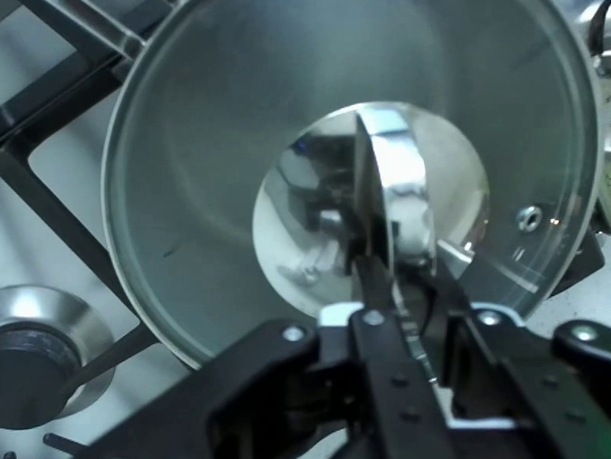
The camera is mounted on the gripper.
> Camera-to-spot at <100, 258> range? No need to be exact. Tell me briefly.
It's 303 millimeters away.
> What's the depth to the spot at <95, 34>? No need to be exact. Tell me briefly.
Roughly 255 millimeters from the viewpoint.
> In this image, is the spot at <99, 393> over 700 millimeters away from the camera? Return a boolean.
False
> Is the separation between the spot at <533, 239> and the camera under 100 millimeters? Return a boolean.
False
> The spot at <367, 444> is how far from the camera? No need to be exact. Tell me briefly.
Somewhere near 90 millimeters.
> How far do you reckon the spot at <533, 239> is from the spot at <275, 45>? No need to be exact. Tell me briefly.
About 118 millimeters apart.
